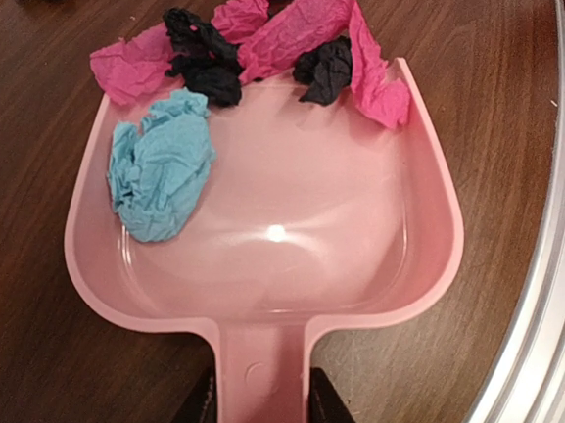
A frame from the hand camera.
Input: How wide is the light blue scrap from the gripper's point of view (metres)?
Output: about 0.044 metres
